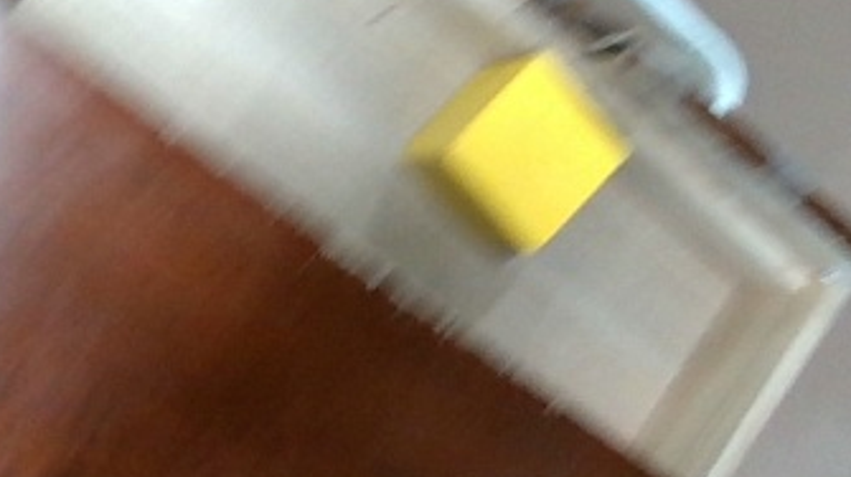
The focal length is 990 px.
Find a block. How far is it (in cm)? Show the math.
Location: (522, 153)
Edges: (462, 88), (580, 207)
Span in the image = √((580 − 462)² + (207 − 88)²) = 168 px
Physical span ≈ 6.4 cm
Distance = focal length × physical span ÷ span in the image = 990 × 6.4 ÷ 168 = 37.7 cm
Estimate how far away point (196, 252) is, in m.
0.267
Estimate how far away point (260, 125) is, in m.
0.370
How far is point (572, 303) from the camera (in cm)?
42.2
